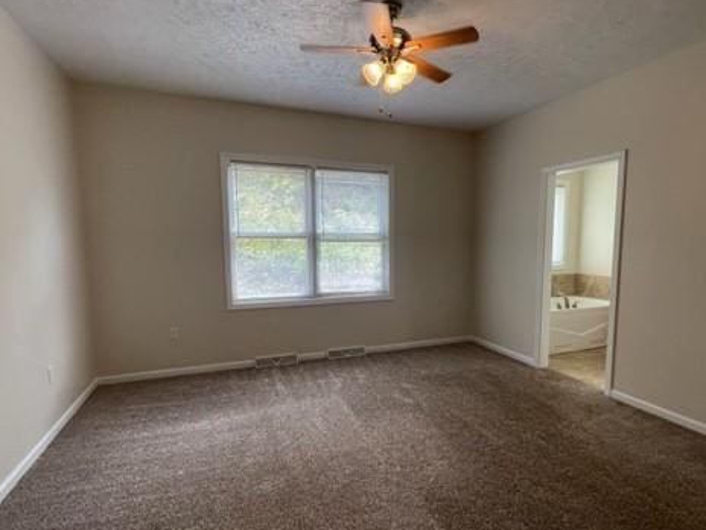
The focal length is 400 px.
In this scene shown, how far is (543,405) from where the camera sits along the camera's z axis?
3044mm

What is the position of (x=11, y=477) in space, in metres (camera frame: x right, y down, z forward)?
(-1.84, 1.17, 2.31)

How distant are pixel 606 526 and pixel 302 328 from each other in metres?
3.23

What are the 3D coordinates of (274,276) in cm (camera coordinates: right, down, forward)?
(-80, 13, 433)

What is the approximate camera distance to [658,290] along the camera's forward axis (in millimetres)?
2796

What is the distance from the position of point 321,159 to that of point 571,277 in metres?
4.12

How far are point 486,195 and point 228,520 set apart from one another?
4.15 metres

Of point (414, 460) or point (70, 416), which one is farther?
point (70, 416)

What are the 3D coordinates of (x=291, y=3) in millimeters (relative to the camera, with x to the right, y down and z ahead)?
(-328, -1470, 2383)

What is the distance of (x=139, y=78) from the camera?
11.8 feet

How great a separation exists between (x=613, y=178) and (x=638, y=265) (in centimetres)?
292

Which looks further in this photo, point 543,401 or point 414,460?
point 543,401

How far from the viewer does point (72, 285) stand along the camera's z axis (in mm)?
3420

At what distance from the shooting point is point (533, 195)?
400 cm

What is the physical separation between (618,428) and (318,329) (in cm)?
294

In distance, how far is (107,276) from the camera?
384 centimetres

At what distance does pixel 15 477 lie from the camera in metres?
2.35

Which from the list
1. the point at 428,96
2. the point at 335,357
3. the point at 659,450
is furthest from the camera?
the point at 335,357

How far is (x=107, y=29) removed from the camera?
2.80 m

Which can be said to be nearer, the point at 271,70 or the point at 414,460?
the point at 414,460

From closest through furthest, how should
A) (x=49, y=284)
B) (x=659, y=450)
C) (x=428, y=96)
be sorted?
(x=659, y=450)
(x=49, y=284)
(x=428, y=96)

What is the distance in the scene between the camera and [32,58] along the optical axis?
2.96 meters

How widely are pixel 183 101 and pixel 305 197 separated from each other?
1.39 meters
